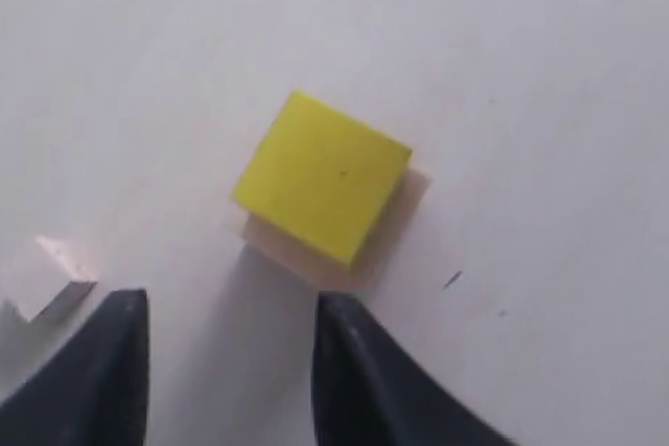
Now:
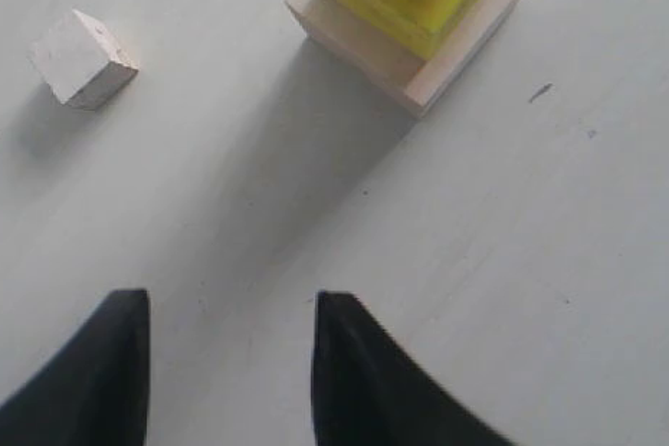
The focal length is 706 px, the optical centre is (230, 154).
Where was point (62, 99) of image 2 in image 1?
[27, 318]
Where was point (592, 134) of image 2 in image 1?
[502, 313]
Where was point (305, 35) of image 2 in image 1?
[244, 243]
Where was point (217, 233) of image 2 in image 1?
[180, 435]
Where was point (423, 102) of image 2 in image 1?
hidden
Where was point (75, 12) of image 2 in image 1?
[37, 239]
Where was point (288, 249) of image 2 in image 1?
[248, 445]
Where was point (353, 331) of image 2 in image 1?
on the gripper
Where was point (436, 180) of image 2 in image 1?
hidden
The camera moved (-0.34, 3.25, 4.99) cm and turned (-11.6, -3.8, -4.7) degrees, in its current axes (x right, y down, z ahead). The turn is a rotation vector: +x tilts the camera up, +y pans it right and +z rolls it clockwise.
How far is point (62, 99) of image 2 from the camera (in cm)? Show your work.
In image 1: (27, 318)
Lens distortion: small
With the camera's turn undone = (27, 318) rotated by (11.6, 3.8, 4.7) degrees = (75, 156)
Parallax in y = 156 - 99 = 57 px
Pixels from centre = 156 - 154 = 2 px
Depth = (focal length * move down - pixels from centre * move ahead) / parallax = (706 * 3.25 - 2 * 4.99) / 57 = (2294.5 - 9.98) / 57 = 2284.52 / 57 = 40.1 cm
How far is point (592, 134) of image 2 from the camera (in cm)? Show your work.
In image 1: (502, 313)
Lens distortion: small
With the camera's turn undone = (502, 313) rotated by (11.6, 3.8, 4.7) degrees = (541, 193)
Parallax in y = 193 - 134 = 59 px
Pixels from centre = 193 - 154 = 39 px
Depth = (focal length * move down - pixels from centre * move ahead) / parallax = (706 * 3.25 - 39 * 4.99) / 59 = (2294.5 - 194.61) / 59 = 2099.89 / 59 = 35.6 cm
